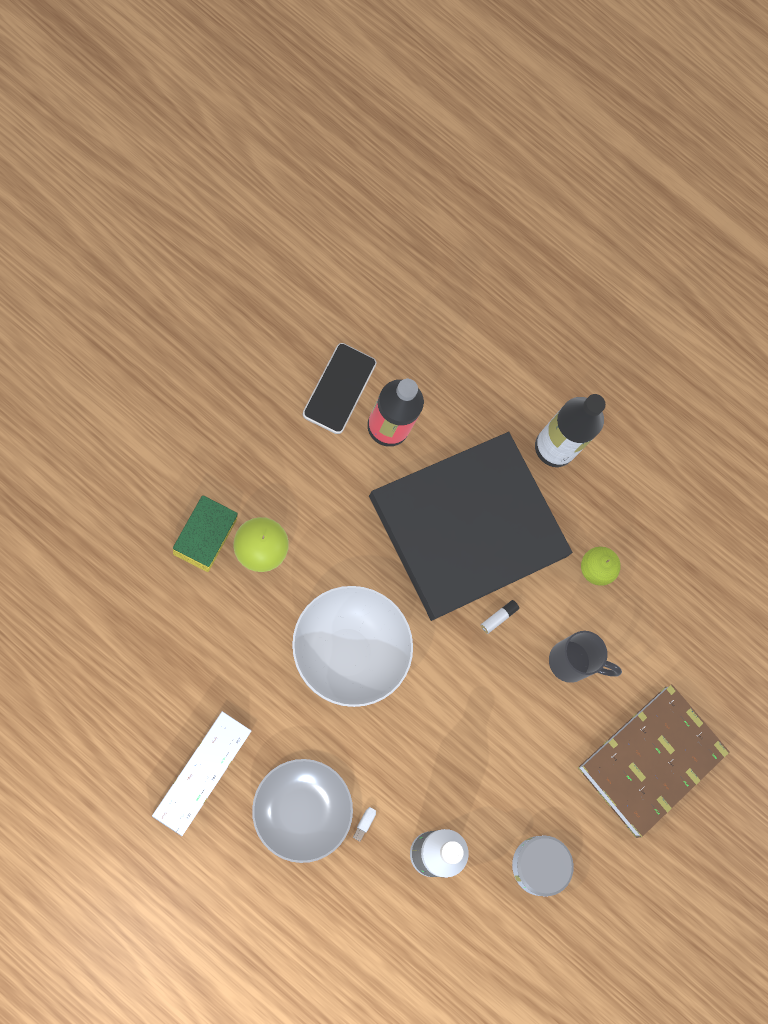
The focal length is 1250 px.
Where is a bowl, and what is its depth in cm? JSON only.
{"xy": [352, 646], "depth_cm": 188.2}
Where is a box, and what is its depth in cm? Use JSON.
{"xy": [469, 525], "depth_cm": 193.9}
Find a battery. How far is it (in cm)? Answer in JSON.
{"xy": [499, 616], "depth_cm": 192.0}
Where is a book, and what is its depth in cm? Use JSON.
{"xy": [653, 760], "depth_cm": 189.2}
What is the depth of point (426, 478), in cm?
194.8
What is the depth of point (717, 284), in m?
2.171
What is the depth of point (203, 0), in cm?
215.1
